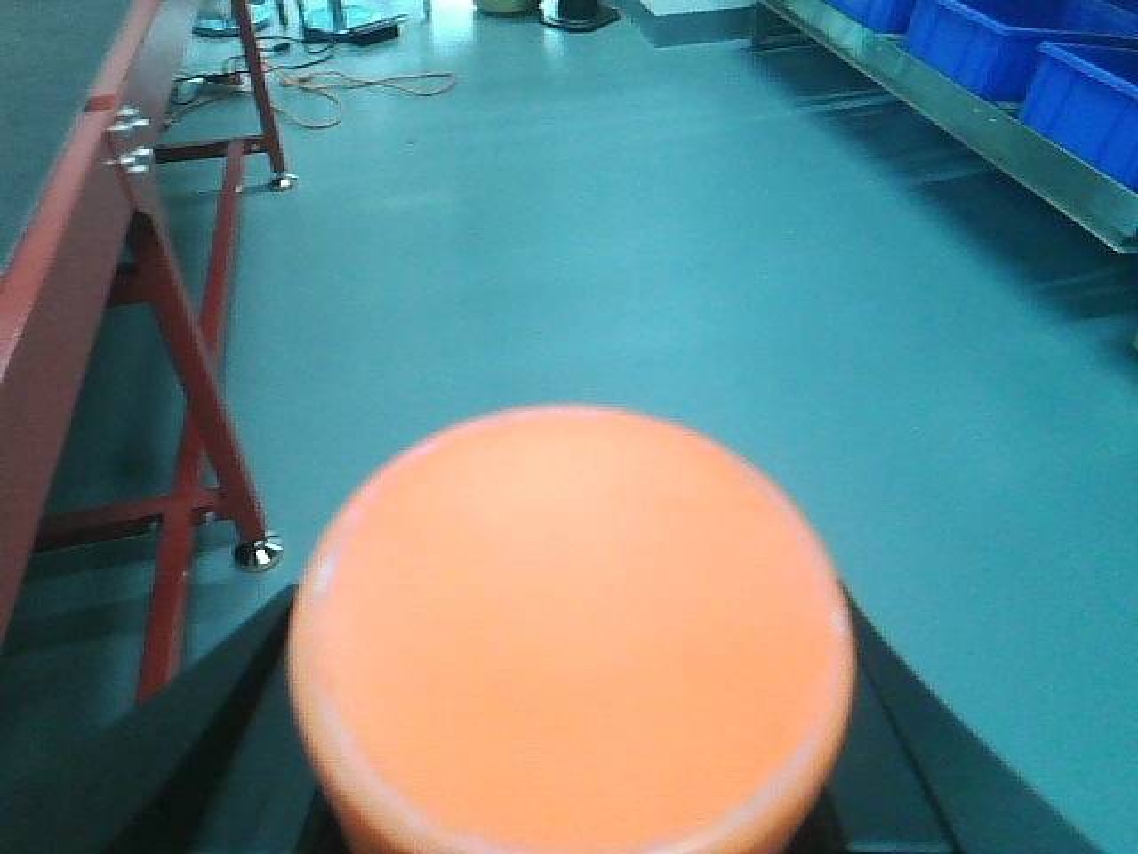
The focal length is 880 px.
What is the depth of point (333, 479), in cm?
157.9
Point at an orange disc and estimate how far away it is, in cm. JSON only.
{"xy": [569, 623], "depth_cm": 8.4}
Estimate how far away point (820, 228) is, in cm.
219.5
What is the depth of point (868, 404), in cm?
170.4
